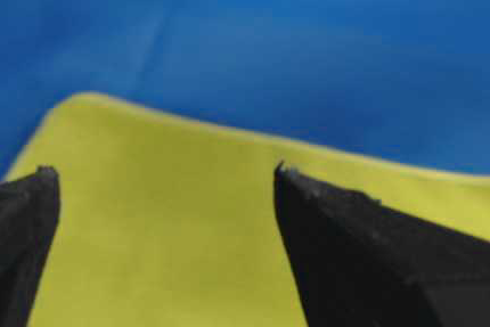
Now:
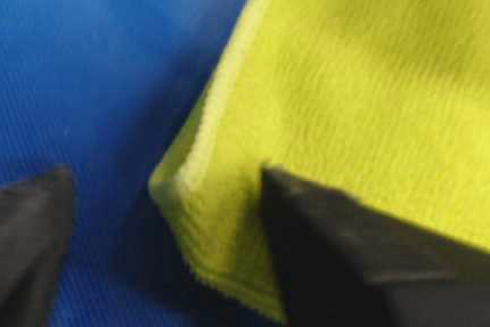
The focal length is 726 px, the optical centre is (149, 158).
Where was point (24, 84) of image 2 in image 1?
out of view
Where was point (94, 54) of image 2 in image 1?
out of view
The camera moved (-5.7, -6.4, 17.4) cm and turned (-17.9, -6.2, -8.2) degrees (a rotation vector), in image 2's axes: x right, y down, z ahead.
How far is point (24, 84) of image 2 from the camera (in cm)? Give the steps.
In image 1: out of view, so can't triangulate
Depth by eye ≈ 18.1 cm
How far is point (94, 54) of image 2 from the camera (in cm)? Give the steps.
In image 1: out of view, so can't triangulate
Depth by eye ≈ 18.5 cm
